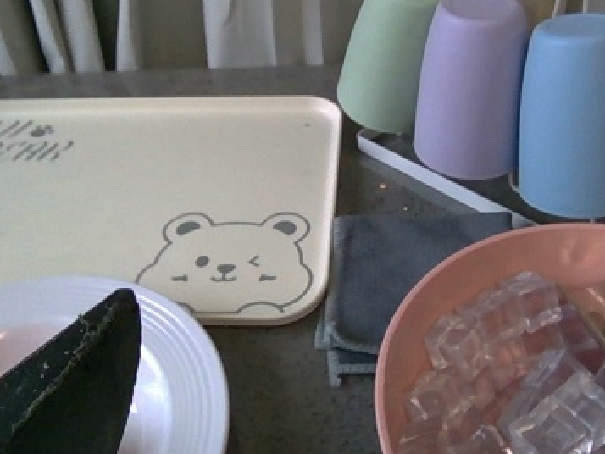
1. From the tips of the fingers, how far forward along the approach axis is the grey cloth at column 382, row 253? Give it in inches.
10.6 in
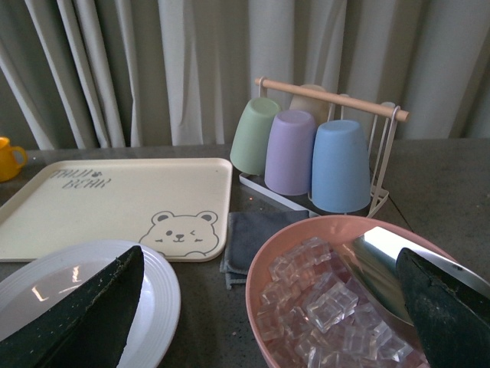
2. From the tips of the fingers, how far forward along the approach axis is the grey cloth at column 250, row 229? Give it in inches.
10.5 in
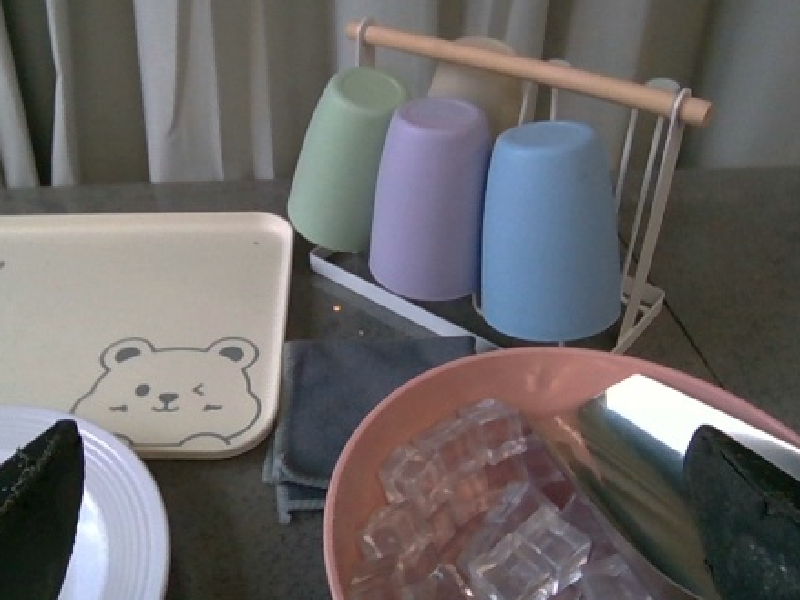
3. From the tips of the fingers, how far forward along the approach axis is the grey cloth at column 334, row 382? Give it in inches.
10.6 in
